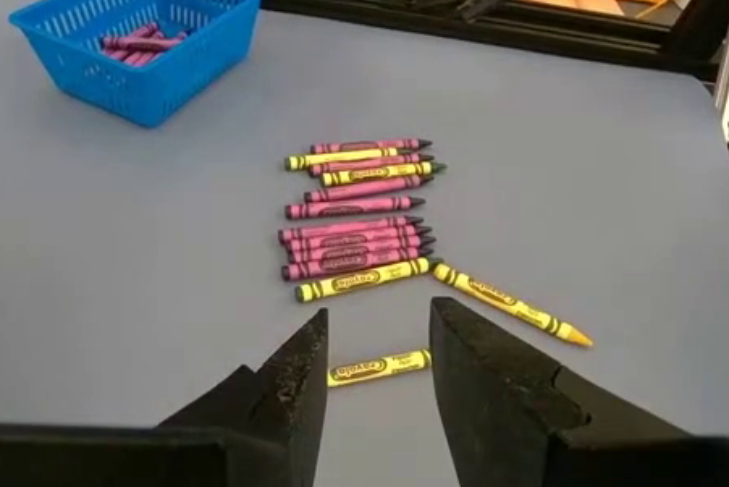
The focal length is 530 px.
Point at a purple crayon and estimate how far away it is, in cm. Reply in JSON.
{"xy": [408, 143], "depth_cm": 37.6}
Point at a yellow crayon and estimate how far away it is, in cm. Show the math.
Pixel: (480, 290)
Endpoints: (436, 268), (593, 345)
Apparent size = sqrt((593 - 436)**2 + (345 - 268)**2) = 175 px
Physical size ~ 9.2 cm
Depth = focal length * physical size / apparent size = 530 * 9.2 / 175 = 27.9 cm
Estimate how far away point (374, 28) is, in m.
0.49
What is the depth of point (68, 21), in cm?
37.7
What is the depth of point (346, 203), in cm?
32.8
